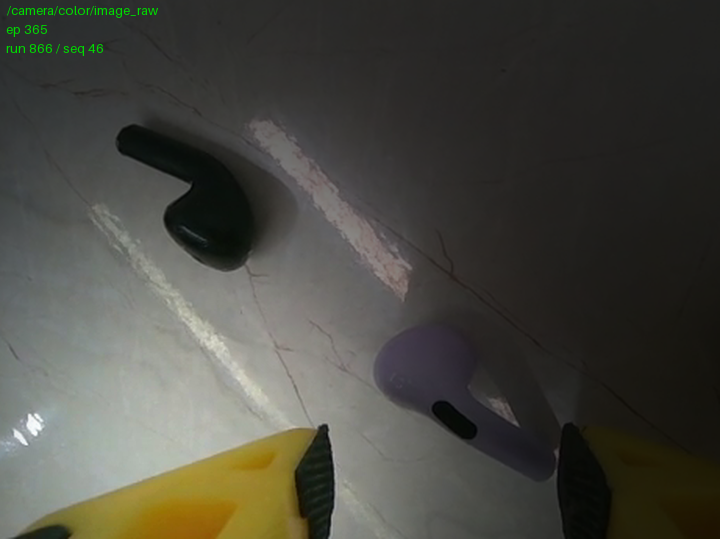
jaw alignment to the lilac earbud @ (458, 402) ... 0.00 metres to the right, 0.01 metres up.
